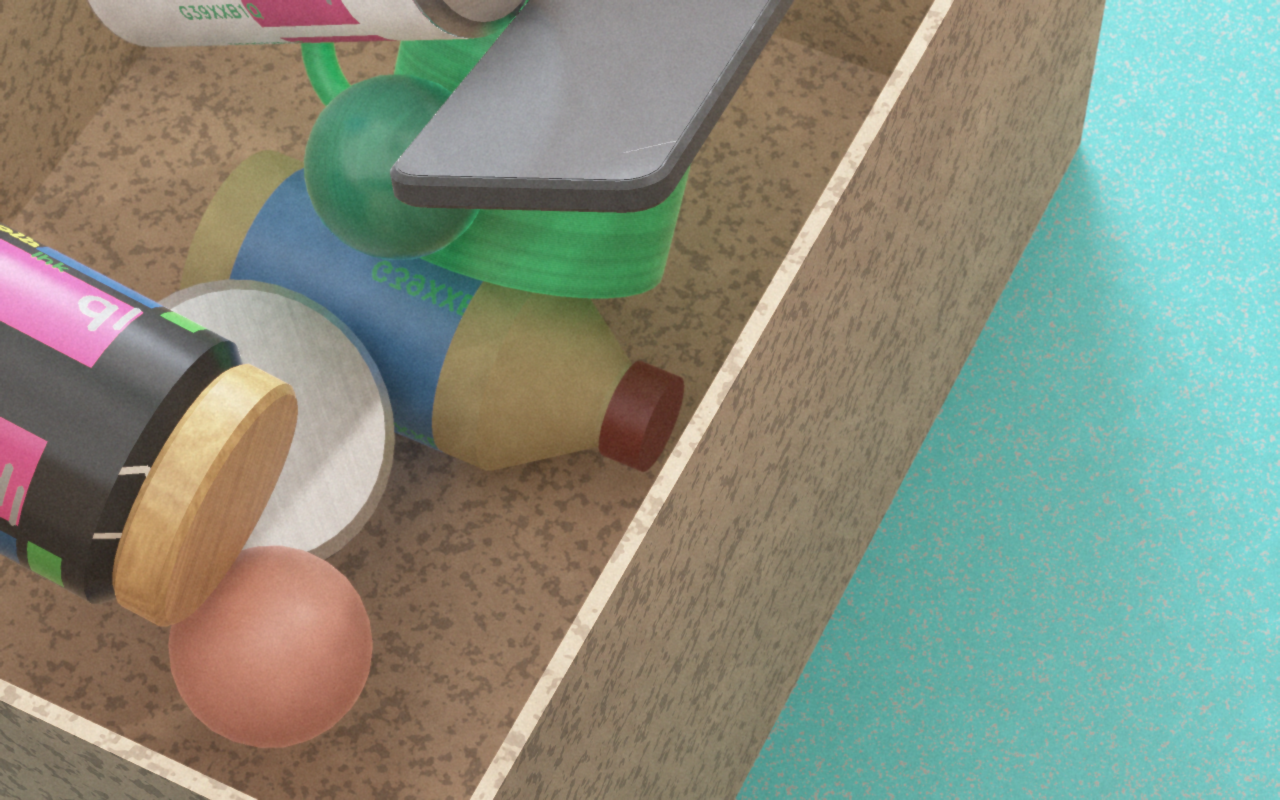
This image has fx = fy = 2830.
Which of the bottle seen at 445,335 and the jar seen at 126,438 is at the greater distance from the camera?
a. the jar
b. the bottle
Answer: b
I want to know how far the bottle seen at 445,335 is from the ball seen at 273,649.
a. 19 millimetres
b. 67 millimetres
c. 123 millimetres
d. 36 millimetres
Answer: c
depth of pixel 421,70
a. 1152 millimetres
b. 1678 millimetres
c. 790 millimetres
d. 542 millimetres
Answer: c
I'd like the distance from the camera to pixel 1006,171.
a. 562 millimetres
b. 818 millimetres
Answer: b
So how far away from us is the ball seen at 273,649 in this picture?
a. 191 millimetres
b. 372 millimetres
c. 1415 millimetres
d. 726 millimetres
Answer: d
